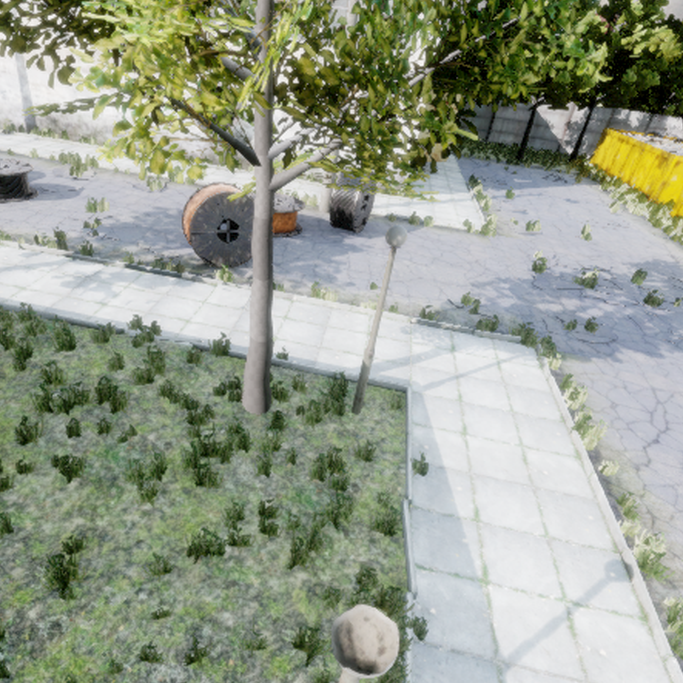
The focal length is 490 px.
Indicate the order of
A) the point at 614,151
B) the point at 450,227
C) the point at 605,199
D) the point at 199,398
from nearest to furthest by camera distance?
1. the point at 199,398
2. the point at 450,227
3. the point at 605,199
4. the point at 614,151

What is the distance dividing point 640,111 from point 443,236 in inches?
1330

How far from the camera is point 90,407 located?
7.93 metres

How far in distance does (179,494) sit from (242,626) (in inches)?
83.7

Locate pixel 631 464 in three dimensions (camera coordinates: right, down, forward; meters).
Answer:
(5.08, 2.21, 9.11)

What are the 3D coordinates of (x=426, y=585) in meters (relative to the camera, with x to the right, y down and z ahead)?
(1.06, 3.12, 6.25)

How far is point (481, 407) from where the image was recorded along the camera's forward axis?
9.86m

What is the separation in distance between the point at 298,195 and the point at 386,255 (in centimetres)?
671

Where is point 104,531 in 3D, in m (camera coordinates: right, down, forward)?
(-3.08, 2.46, 6.02)

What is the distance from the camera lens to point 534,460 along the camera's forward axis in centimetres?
876

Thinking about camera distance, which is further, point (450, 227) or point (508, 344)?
point (450, 227)

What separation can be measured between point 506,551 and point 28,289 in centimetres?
1117

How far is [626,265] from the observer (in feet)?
62.6

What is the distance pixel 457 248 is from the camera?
18.1 meters

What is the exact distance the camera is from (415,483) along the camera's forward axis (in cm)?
777

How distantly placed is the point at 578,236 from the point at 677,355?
31.7ft

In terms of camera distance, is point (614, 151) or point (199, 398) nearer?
point (199, 398)

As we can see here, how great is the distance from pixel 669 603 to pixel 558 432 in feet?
11.1

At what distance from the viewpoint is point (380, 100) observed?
560 cm

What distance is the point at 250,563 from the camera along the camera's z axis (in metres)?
6.03

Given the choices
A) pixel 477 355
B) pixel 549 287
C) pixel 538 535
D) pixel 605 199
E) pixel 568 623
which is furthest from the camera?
pixel 605 199

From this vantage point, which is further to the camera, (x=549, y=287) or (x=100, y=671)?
(x=549, y=287)

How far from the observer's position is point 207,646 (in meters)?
4.89
